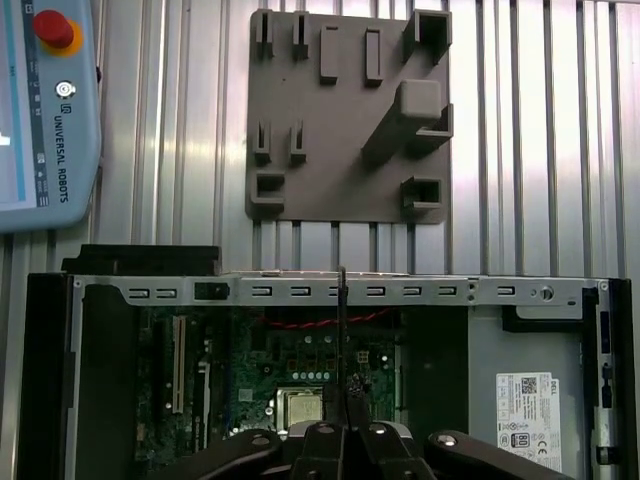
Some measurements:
### How far back from the spot at 35,360 is the control pendant at 40,111 along the optical axis? I need it in cm.
About 14.1 centimetres.

### Estimate the distance between the camera and the spot at 599,121. I need it in cm.
About 43.5 centimetres.

### How much farther from the viewer is the spot at 358,164 than the spot at 599,406? I need it in cm.
About 15.9 centimetres.

### Give the depth of the spot at 480,222 relative to the camera. I need it in cm.
About 41.6 centimetres.

### Can you measure the control pendant at 40,111 to the spot at 358,164? I need it in cm.
About 29.9 centimetres.

### Tell me if the spot at 40,271 is nearer to the camera than 19 centimetres.
No.

